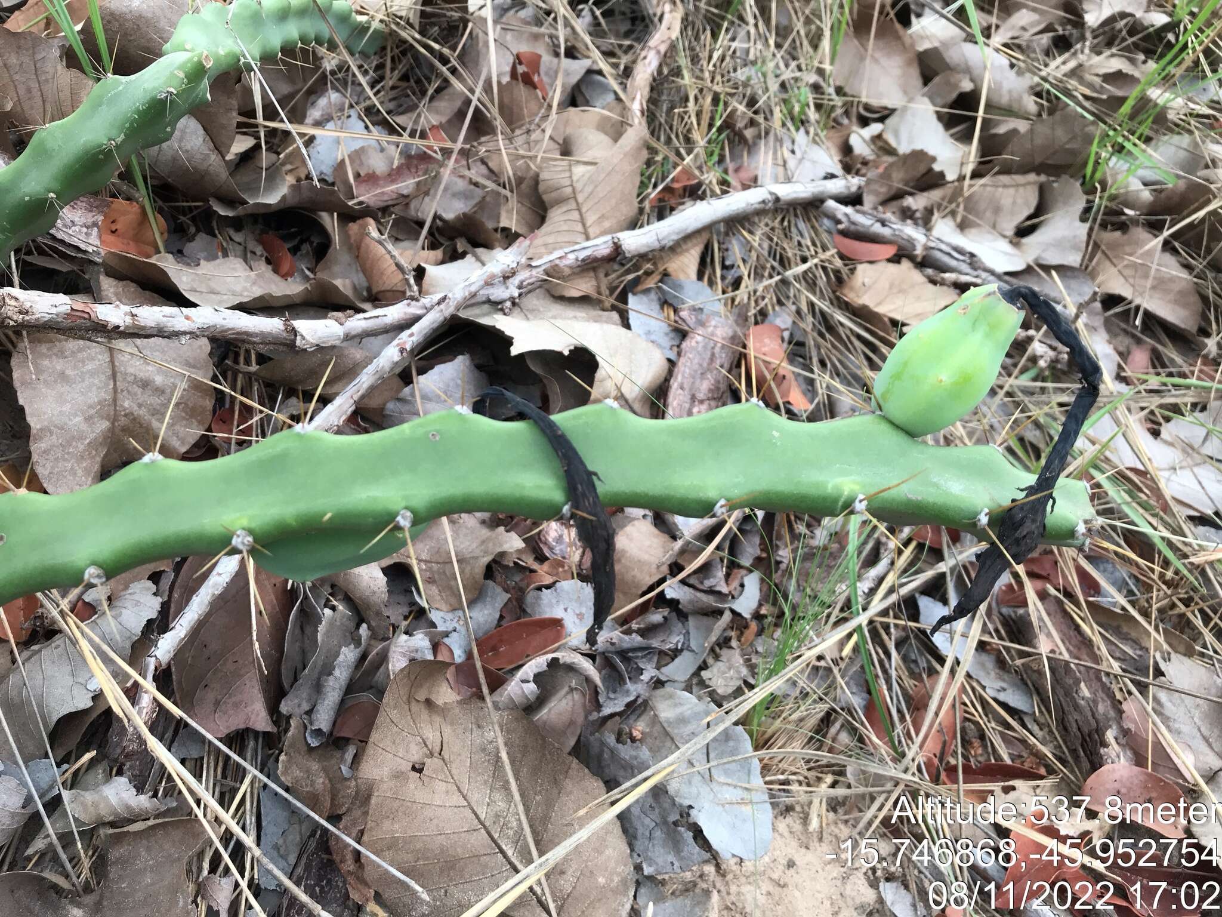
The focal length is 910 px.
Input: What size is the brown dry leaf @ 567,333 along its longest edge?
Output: 90 millimeters
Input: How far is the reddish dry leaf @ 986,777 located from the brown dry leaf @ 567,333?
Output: 201 millimeters
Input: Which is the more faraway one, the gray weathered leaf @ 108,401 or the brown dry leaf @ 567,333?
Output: the brown dry leaf
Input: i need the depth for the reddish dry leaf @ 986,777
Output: 296 millimeters
